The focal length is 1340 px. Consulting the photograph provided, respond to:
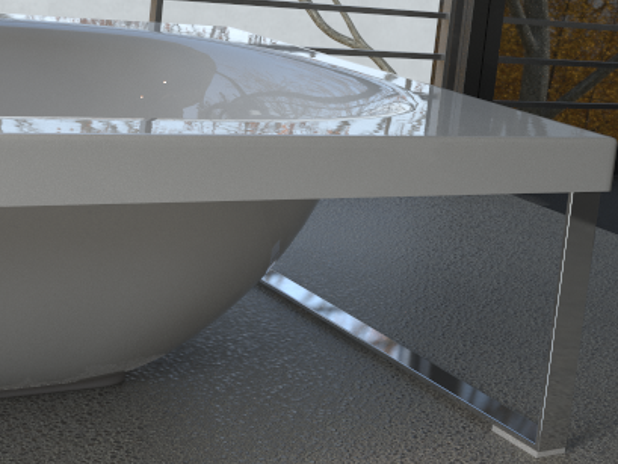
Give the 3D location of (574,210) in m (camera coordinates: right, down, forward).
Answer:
(0.40, -0.03, 2.00)

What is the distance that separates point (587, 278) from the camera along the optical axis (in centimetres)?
204

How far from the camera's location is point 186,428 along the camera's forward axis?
2091 millimetres

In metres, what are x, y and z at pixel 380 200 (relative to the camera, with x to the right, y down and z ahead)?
(0.20, -0.09, 3.83)

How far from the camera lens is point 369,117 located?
6.40 ft

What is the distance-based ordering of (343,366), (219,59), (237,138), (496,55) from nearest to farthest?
(237,138), (343,366), (219,59), (496,55)

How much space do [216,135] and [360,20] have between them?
4260 millimetres

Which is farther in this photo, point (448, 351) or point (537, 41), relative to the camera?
point (537, 41)

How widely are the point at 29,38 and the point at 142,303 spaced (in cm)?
91

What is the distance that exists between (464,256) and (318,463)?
4.48 ft

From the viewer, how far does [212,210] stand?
6.40 ft

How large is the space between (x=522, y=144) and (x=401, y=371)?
0.65 m

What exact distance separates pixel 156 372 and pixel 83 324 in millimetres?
343

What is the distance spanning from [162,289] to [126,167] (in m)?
0.42

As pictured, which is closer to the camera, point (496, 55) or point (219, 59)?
point (219, 59)

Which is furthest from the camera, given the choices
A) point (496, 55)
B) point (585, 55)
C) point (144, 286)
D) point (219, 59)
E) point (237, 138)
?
point (496, 55)

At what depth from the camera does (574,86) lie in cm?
382

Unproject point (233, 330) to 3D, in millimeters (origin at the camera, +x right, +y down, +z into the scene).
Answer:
(-138, 181, 2568)

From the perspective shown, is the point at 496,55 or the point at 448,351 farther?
the point at 496,55

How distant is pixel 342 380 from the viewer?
7.73ft

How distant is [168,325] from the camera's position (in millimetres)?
2096

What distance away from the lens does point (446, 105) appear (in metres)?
2.17

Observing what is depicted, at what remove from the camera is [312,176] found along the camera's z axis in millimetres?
1751
